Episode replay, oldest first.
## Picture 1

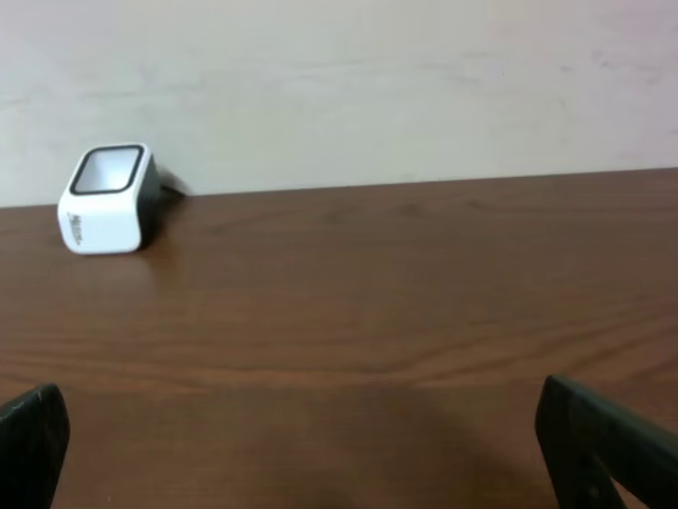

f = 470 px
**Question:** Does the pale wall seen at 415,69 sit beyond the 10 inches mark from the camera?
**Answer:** yes

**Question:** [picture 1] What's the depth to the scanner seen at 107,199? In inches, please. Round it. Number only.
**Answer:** 18

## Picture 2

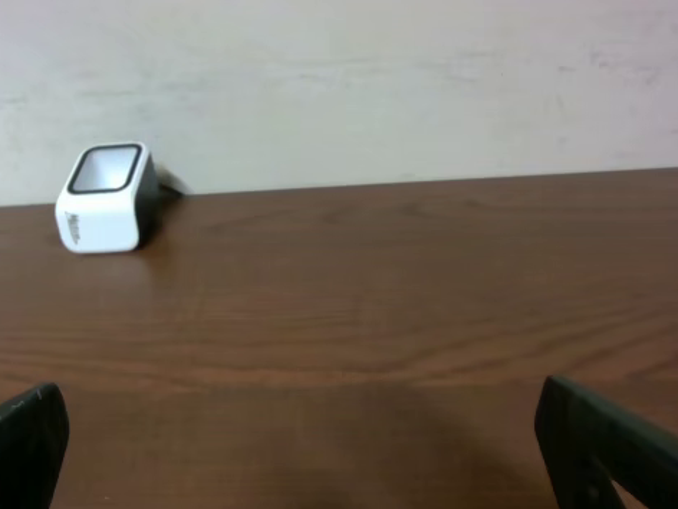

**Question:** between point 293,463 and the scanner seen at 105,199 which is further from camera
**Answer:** scanner seen at 105,199

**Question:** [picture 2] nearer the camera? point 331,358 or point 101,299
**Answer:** point 331,358

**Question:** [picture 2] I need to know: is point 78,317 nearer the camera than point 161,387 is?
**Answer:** no

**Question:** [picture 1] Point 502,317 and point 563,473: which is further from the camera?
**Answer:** point 502,317

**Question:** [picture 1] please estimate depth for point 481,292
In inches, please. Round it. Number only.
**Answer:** 16

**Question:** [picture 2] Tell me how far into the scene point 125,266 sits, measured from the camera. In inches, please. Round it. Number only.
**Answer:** 18

